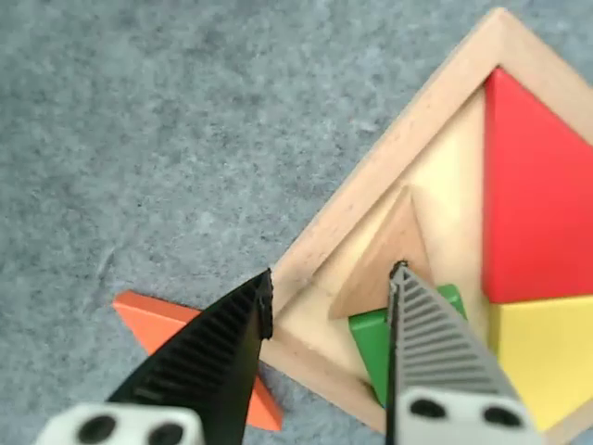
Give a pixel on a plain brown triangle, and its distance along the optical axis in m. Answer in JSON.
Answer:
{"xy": [384, 264], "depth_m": 0.124}

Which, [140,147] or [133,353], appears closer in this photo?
[140,147]

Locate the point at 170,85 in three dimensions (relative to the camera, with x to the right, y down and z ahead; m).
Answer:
(-0.036, -0.039, 0.119)

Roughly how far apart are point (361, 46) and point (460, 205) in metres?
0.053

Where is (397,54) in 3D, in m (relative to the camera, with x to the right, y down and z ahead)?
(0.027, -0.045, 0.112)

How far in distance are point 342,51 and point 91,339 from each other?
0.426 feet

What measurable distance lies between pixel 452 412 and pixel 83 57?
0.125 metres

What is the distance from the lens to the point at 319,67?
0.114 metres

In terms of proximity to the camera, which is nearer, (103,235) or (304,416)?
(103,235)

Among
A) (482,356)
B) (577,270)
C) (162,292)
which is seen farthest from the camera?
(162,292)

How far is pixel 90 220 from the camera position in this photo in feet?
0.444

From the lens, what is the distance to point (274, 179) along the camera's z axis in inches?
4.99

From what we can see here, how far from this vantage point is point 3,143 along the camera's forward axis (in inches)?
5.05

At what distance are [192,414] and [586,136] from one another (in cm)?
11.3

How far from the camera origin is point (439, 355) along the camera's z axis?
8.7 centimetres

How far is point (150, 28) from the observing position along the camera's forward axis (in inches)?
4.48

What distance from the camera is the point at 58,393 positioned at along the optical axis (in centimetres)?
16.2

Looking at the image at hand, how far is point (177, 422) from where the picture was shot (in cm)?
7.2
